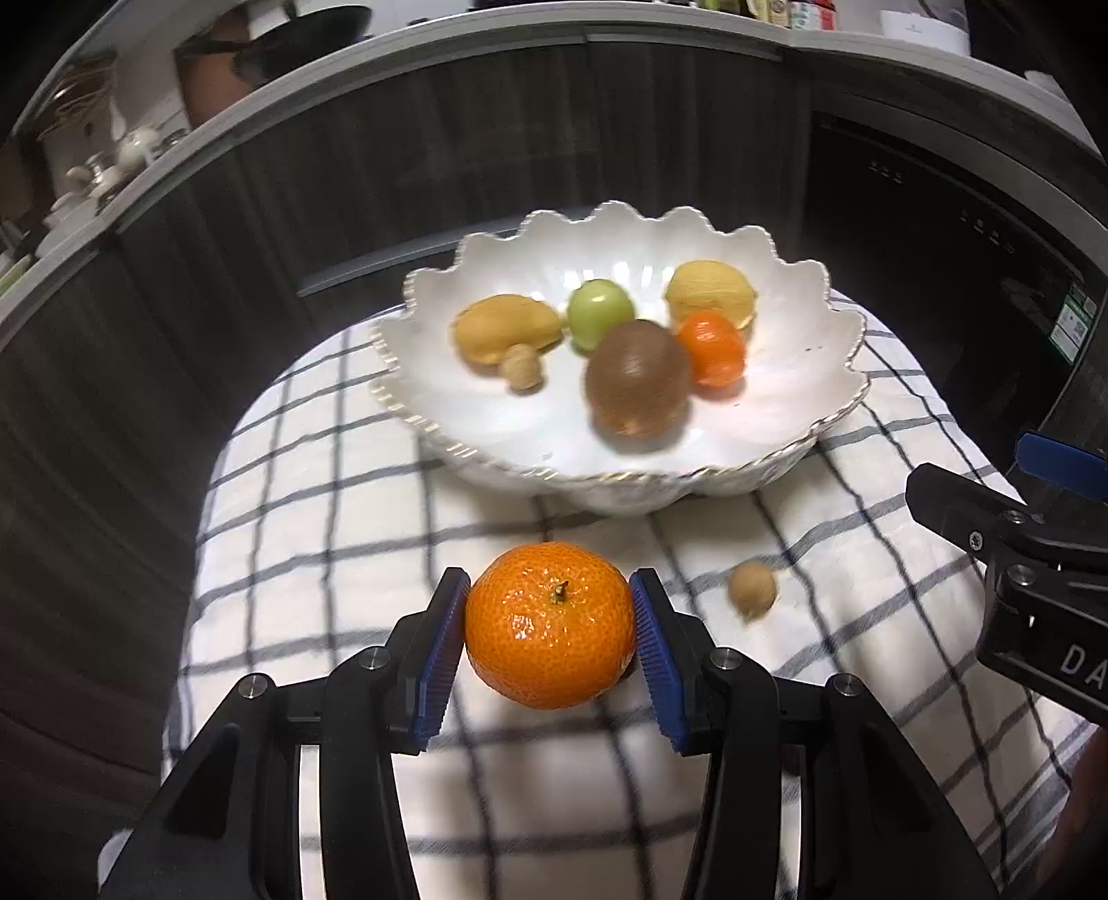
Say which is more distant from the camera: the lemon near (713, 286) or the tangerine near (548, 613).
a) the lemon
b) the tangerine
a
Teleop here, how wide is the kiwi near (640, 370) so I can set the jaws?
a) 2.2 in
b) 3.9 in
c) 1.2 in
a
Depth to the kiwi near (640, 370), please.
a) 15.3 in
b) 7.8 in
b
